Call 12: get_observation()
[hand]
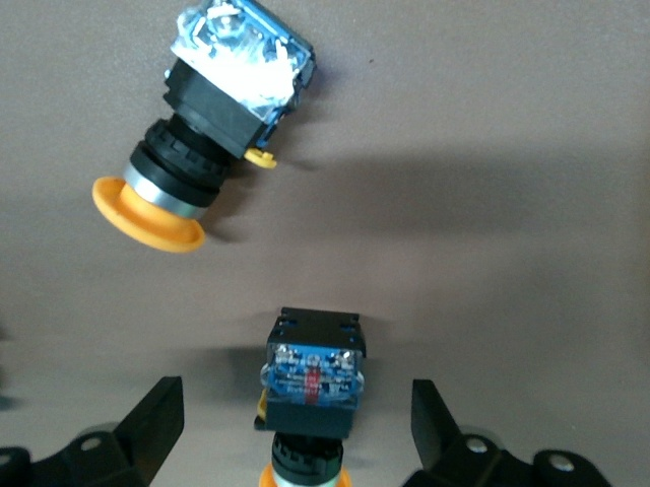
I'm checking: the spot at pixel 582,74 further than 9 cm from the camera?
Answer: Yes.
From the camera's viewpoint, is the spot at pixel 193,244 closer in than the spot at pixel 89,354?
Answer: Yes.
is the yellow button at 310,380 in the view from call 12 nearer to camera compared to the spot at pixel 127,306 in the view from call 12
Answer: Yes.
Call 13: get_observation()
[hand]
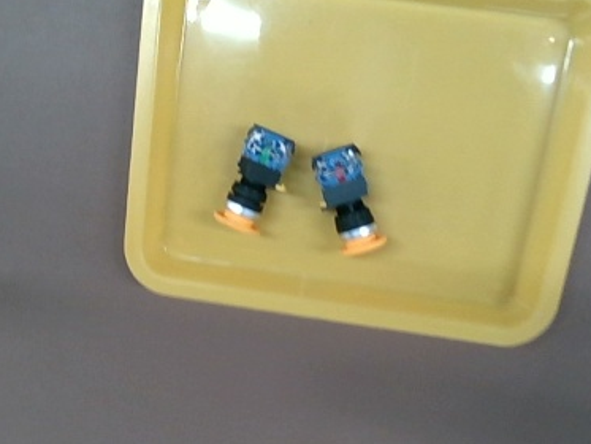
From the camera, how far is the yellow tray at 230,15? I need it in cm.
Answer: 46.8
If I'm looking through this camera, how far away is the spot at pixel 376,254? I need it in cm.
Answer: 49.3
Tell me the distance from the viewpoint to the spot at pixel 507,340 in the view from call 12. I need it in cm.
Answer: 16.2
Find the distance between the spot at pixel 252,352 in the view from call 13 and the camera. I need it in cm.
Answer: 51.1
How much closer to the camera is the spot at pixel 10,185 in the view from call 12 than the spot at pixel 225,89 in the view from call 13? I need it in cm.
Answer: 32.3
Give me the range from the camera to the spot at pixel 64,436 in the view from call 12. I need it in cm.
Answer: 19.0
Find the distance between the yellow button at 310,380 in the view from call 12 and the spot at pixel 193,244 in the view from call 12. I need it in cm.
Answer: 6.3
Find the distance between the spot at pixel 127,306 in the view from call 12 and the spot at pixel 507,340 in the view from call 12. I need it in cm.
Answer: 16.1
